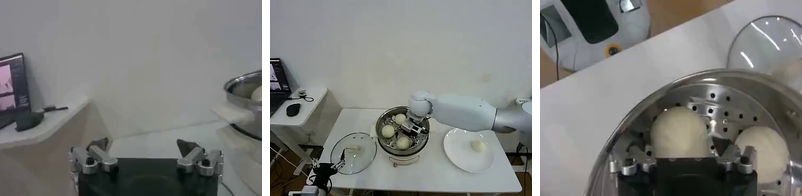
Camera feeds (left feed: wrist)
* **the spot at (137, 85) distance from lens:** 721mm
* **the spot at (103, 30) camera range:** 686mm
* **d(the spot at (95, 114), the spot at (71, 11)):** 428mm
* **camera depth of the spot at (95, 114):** 783mm
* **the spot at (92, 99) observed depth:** 767mm
